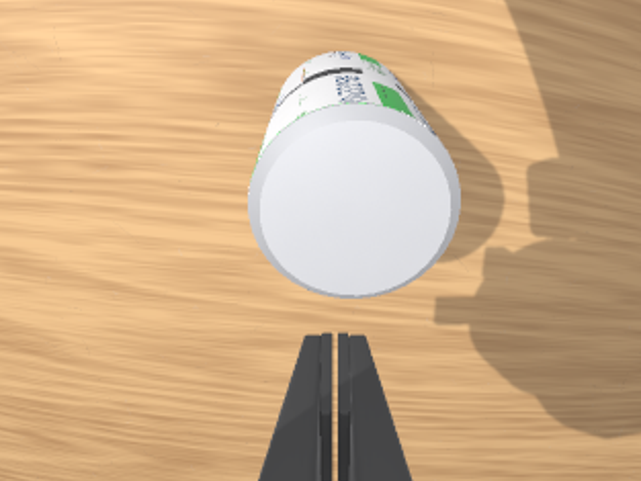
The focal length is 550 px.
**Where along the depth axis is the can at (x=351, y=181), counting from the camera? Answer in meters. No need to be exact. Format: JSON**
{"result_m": 0.16}

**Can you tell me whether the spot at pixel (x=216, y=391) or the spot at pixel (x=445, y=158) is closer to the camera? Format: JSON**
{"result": "spot at pixel (x=445, y=158)"}

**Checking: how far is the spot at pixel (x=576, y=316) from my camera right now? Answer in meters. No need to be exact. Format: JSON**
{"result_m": 0.33}

